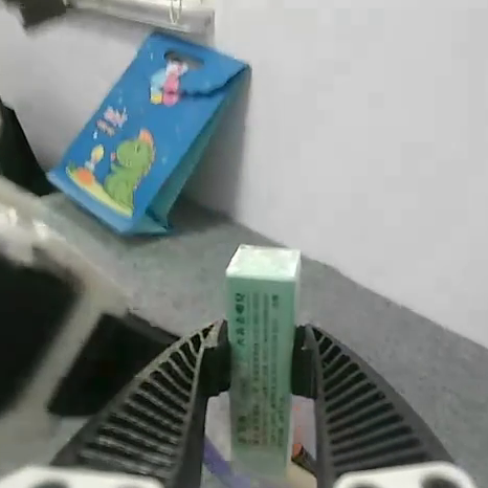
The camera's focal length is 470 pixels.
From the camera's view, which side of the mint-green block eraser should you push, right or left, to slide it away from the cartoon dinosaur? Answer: Left.
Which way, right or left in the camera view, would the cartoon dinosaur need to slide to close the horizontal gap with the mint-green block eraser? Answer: Right.
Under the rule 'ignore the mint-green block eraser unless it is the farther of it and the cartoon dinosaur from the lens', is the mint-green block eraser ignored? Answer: Yes.
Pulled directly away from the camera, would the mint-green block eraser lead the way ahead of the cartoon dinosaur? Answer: No.
